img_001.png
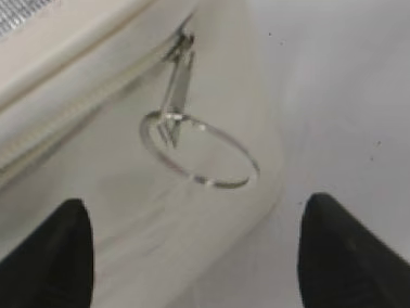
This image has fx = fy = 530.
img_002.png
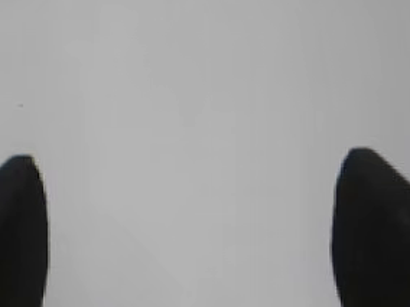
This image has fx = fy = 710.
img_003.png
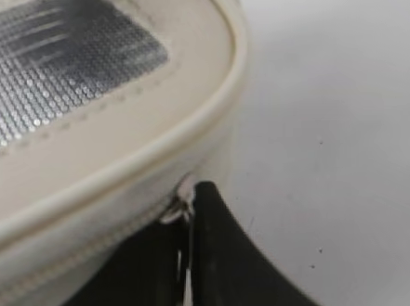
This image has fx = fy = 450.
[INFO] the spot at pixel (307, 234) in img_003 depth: 9.3 inches
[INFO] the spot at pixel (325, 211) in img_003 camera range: 9.5 inches
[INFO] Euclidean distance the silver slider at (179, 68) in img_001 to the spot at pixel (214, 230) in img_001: 4.0 inches
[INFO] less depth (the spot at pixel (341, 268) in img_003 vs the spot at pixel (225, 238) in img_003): The spot at pixel (225, 238) in img_003
